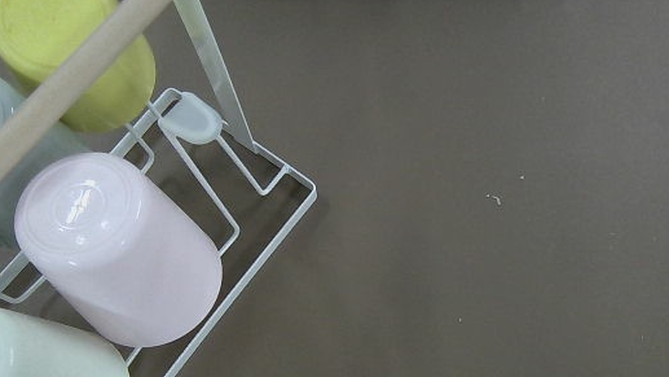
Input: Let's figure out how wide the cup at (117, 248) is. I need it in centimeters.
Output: 6.1
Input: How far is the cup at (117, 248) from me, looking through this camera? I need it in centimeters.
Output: 24.6
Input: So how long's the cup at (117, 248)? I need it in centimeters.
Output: 10.0
